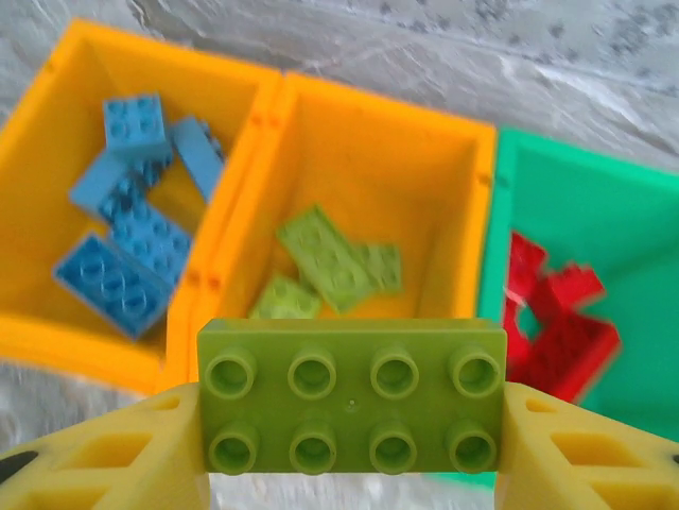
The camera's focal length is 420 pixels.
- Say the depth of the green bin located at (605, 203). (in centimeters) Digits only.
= 23.9
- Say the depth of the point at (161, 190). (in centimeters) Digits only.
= 27.4
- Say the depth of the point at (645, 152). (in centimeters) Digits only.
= 32.6
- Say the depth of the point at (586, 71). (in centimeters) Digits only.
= 35.0
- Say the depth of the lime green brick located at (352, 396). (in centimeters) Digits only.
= 8.2
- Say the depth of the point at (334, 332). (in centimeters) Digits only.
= 8.0
